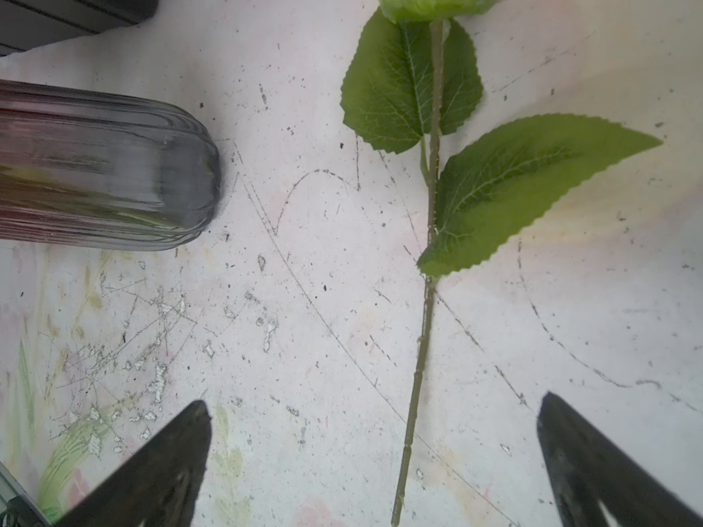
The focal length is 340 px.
Of two statements, 'the green leaf at pixel (510,175) is left of the centre' and 'the green leaf at pixel (510,175) is right of the centre', which is true, the second or the first?
the second

To slide the green leaf at pixel (510,175) toward the centre of the photo, which side of it should I push, left or right?
right

